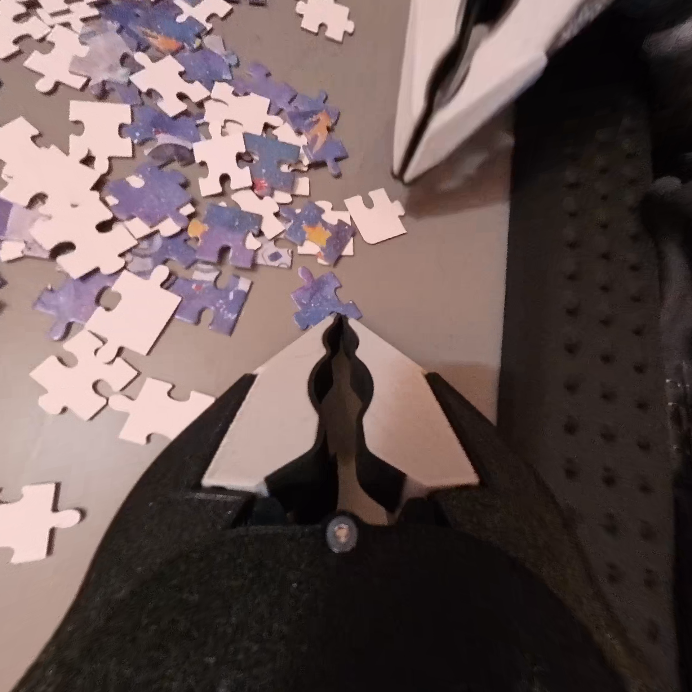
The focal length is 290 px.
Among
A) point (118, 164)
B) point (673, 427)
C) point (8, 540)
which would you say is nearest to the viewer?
point (8, 540)

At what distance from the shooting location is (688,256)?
0.18 meters

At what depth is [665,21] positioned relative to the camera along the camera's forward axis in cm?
19.4

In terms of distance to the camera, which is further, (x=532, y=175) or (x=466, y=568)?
(x=532, y=175)

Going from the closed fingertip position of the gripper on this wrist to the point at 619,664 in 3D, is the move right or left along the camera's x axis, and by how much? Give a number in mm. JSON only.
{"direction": "right", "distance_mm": 38}

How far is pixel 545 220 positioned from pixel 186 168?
0.21 metres

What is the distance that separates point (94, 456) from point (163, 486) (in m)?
0.09

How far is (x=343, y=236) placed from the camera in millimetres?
165

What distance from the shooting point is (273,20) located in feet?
0.61

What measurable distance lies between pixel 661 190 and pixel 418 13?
0.678 ft

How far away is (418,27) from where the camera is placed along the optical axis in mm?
117

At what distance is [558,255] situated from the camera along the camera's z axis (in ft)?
0.56

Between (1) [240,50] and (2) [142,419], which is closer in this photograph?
(2) [142,419]

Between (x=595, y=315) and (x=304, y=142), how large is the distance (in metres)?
0.19

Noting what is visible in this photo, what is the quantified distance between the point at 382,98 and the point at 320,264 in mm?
127

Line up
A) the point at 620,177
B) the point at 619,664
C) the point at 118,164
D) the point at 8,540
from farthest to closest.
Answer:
the point at 620,177
the point at 118,164
the point at 8,540
the point at 619,664

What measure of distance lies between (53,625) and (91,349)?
10.6 cm

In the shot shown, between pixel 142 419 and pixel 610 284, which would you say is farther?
pixel 610 284

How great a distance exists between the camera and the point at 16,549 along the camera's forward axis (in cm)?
11.2

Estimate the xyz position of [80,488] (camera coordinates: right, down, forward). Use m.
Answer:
(-0.109, 0.059, 0.120)

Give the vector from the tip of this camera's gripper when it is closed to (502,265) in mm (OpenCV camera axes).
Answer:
(100, -37, 32)

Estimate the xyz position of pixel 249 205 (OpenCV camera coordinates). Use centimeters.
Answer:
(-5.2, -7.6, 15.6)

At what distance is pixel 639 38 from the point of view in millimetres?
219

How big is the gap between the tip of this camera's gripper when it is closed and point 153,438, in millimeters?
104

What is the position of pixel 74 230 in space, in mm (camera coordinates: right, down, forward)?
(-126, -54, 135)

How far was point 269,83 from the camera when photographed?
17.4 cm

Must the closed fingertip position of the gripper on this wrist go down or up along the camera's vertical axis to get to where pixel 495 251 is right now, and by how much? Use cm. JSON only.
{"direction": "up", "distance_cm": 4.6}
